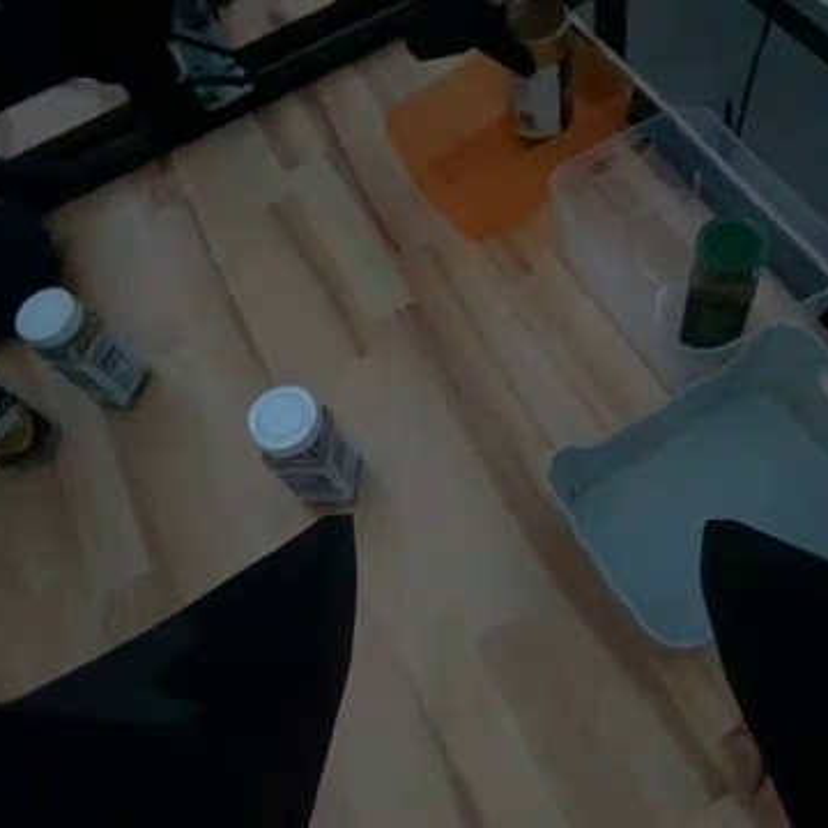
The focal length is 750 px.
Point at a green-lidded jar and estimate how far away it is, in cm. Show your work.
Position in the image: (732, 251)
Endpoints: (691, 278), (754, 289)
Span in pixels = sqrt((754 - 691)^2 + (289 - 278)^2) = 64 px
Real span ≈ 4.1 cm
Distance from the camera = focal length * real span / span in pixels = 750 * 4.1 / 64 = 48.0 cm
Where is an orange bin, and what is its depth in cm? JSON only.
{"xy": [481, 173], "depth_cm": 67.5}
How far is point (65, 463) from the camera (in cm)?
60.3
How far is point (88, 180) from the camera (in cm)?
73.9
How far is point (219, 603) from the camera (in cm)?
7.8
